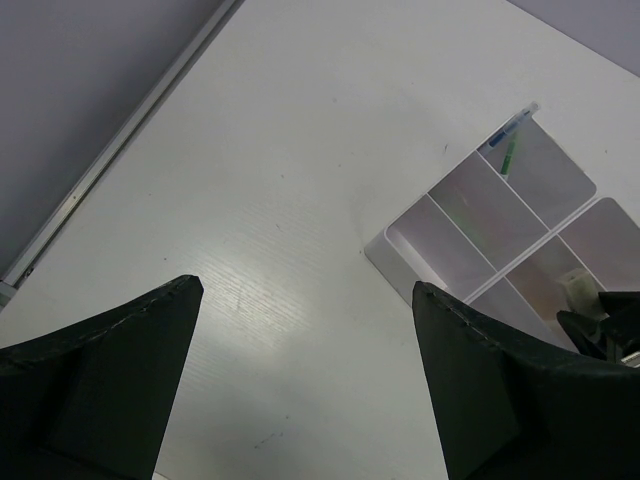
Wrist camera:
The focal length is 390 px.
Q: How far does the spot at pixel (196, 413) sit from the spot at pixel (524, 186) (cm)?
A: approx 36.9 cm
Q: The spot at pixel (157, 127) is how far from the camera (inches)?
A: Approximately 16.2 in.
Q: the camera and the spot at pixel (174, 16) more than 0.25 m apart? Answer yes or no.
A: yes
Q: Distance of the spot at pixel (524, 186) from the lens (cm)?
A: The spot at pixel (524, 186) sits about 37.0 cm away.
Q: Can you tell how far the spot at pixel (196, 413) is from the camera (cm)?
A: About 35.1 cm from the camera.
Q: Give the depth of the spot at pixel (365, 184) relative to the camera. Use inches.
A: It's about 17.1 in away.
